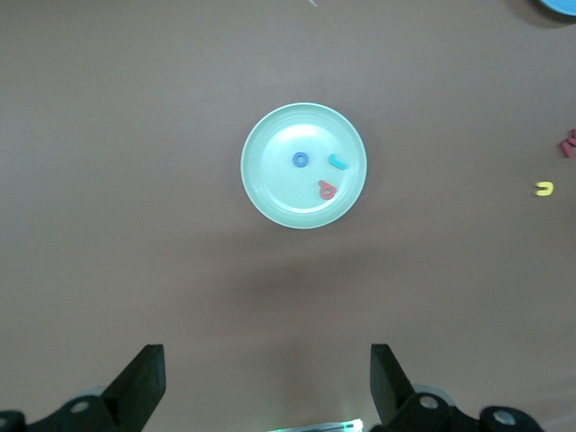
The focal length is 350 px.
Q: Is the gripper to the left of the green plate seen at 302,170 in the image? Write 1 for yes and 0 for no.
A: 1
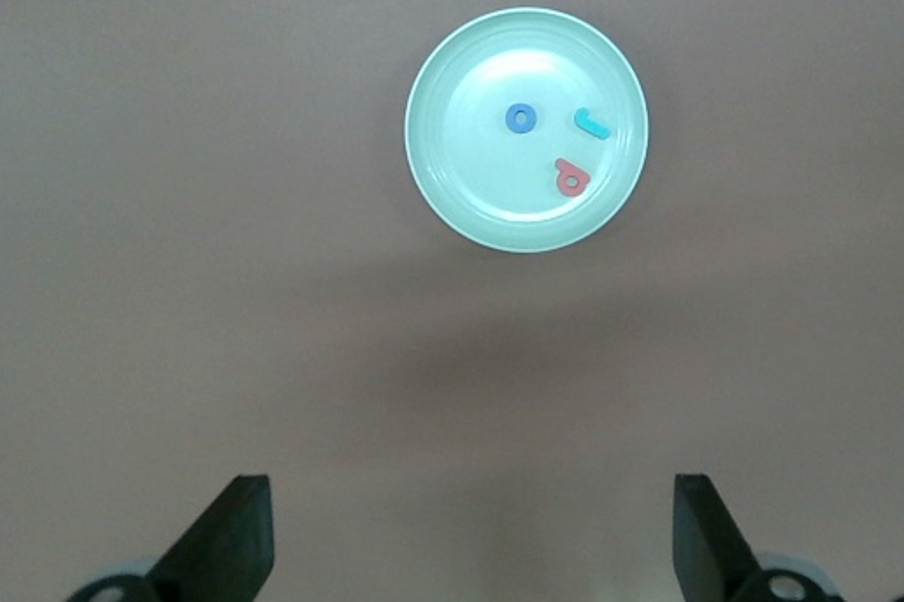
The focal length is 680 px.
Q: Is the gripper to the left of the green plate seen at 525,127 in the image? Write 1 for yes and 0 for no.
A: 1
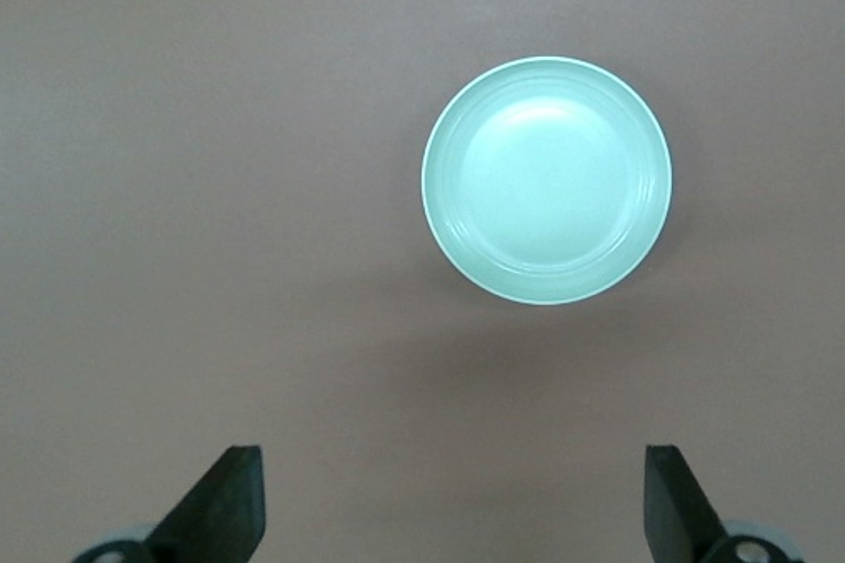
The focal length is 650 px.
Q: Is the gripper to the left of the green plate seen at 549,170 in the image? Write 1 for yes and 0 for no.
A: 1
